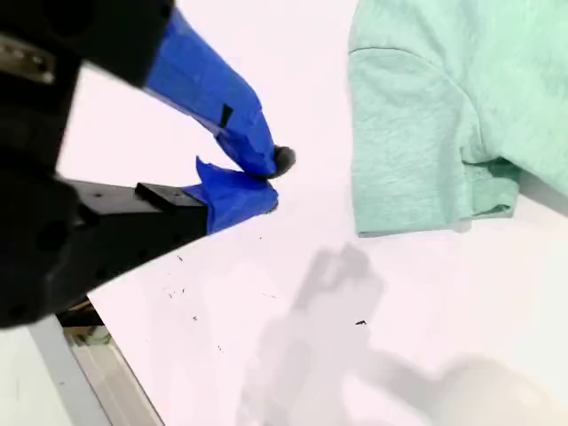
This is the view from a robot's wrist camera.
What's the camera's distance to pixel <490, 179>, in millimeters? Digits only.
132
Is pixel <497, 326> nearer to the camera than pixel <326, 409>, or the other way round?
pixel <497, 326>
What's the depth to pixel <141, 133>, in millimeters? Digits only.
250
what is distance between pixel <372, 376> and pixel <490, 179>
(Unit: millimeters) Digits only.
97
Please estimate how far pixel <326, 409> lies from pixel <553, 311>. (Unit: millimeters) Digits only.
105
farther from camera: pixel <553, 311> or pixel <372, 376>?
pixel <372, 376>
